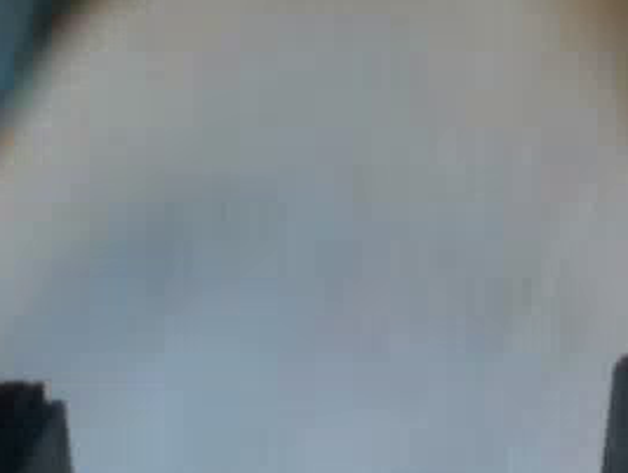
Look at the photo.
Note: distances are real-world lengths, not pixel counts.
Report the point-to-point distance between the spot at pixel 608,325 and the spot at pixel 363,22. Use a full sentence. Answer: Measured point to point, the spot at pixel 608,325 and the spot at pixel 363,22 are 5.9 centimeters apart.
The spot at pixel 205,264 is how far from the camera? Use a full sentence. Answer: The distance from the camera to the spot at pixel 205,264 is 20.4 centimeters.
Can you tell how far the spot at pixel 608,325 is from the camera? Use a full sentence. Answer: The camera sees the spot at pixel 608,325 at a depth of 20.2 centimeters.
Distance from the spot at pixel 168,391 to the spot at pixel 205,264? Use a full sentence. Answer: Going straight from the spot at pixel 205,264 to the spot at pixel 168,391 covers 1.9 centimeters.
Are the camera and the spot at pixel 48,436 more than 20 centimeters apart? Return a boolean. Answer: false
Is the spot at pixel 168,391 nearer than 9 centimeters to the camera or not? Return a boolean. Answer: false
